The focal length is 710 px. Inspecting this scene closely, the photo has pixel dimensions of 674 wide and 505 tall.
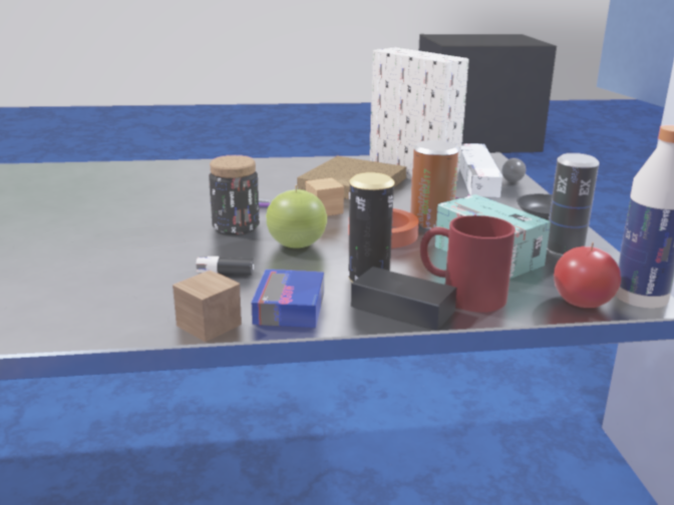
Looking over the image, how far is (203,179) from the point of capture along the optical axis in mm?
1261

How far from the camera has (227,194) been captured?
99.8 centimetres

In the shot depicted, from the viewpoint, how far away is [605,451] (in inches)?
67.20

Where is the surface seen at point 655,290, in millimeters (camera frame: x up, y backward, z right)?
(-44, -822, 373)

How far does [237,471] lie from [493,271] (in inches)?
41.38

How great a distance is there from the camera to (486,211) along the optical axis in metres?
0.943

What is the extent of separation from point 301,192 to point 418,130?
350 millimetres

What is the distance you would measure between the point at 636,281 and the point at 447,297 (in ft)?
0.765

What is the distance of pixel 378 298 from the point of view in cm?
80.2

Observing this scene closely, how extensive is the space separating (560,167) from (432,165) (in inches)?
6.97

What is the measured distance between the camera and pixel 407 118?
4.069 feet

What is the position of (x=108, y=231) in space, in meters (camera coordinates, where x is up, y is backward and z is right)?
(0.030, -1.033, -0.331)

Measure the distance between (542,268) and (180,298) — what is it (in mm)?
473

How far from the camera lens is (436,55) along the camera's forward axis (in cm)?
121.0

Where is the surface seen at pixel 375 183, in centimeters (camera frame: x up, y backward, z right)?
(8.0, -82.3, 4.5)

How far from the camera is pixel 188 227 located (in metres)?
1.051

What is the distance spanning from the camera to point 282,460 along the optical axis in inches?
65.84

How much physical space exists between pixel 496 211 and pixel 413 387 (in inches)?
43.05
